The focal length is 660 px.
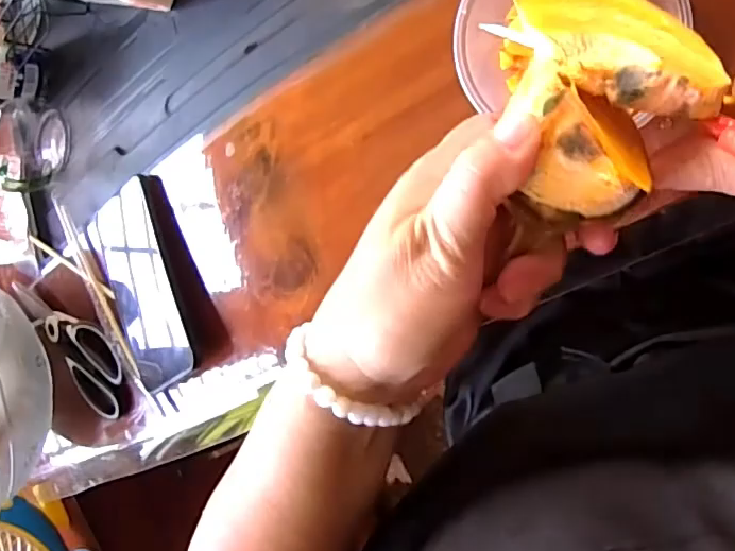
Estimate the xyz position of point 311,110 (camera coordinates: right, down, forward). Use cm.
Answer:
(-4.0, -10.7, 42.2)

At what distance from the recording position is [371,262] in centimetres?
23.4

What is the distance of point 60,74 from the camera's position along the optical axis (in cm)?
58.7

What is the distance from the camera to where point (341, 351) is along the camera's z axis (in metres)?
0.239

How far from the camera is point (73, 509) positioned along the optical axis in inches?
29.37

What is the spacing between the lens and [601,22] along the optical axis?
0.742 ft

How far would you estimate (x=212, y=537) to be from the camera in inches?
11.69

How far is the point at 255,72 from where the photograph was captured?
18.04 inches

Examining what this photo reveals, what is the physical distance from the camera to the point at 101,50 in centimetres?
55.4

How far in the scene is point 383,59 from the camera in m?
0.391
